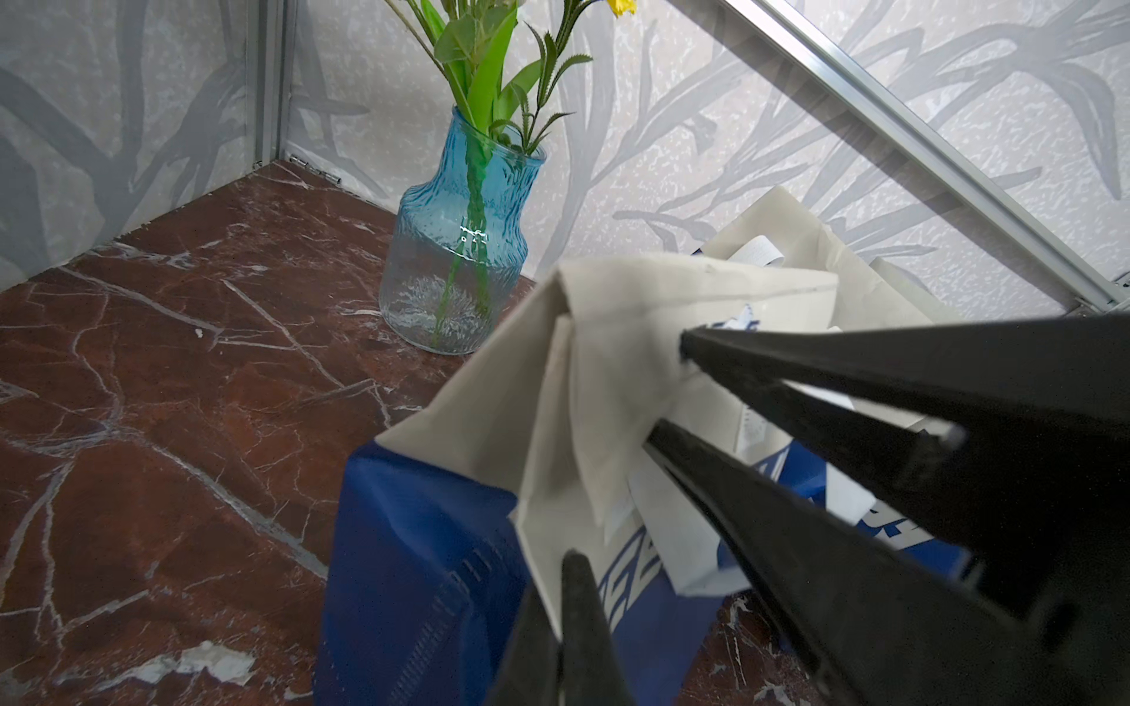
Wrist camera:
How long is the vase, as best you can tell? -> 19 cm
